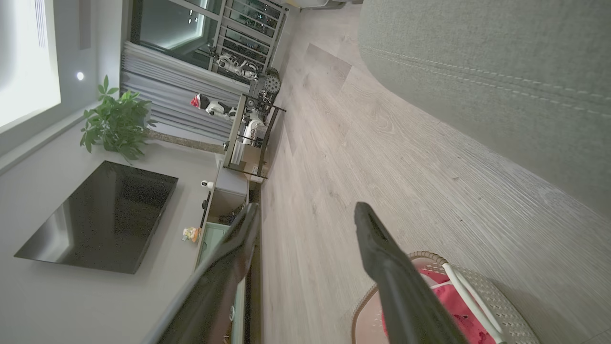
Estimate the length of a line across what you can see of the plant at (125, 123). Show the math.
Physical size ≈ 85.3 cm
Opposite edges: (86, 109), (147, 132)
Apparent size = sqrt((147 - 86)^2 + (132 - 109)^2) = 65 px
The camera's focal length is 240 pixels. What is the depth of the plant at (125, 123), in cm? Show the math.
Depth = focal length * physical size / apparent size = 240 * 85.3 / 65 = 315.0 cm
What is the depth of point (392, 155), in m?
0.774
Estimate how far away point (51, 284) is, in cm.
152.9
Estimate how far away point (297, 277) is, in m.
1.216
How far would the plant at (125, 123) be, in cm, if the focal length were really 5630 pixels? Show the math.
Depth = focal length * physical size / apparent size = 5630 * 85.3 / 65 = 7388.3 cm
